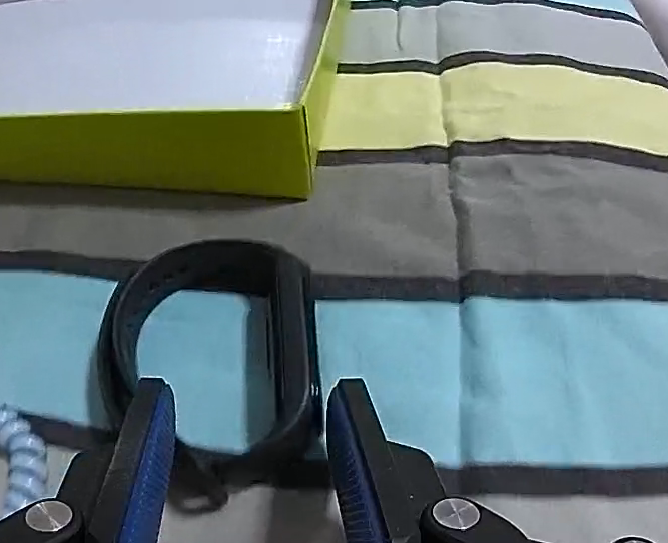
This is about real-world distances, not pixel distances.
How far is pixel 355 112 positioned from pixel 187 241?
0.08m

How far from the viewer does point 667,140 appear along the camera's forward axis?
0.19 m

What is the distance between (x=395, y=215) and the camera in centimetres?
17.9

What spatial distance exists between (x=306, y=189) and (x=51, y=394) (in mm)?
94

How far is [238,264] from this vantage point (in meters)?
0.17

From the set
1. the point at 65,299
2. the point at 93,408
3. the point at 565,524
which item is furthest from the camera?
the point at 65,299

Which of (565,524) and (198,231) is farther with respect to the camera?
(198,231)

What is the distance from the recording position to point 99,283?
0.556ft

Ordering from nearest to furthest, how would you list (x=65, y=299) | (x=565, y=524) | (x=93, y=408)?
(x=565, y=524)
(x=93, y=408)
(x=65, y=299)

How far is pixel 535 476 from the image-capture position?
0.13 metres

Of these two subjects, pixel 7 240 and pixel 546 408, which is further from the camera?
pixel 7 240

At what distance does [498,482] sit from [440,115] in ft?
0.41

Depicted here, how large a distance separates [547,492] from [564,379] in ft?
0.10

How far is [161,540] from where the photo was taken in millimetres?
125

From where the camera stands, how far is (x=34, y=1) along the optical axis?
0.29m

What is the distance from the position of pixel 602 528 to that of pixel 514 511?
0.02 metres

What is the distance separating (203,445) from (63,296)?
0.07 m

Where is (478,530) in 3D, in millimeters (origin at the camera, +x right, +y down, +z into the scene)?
(21, 35, 78)

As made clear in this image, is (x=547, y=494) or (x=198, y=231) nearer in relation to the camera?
(x=547, y=494)

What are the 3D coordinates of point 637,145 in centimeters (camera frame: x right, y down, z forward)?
(10.5, -4.1, 19.0)

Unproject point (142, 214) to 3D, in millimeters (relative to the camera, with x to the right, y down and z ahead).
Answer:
(-59, -18, 185)

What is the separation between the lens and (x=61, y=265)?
0.17 meters

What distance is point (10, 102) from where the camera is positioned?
229mm
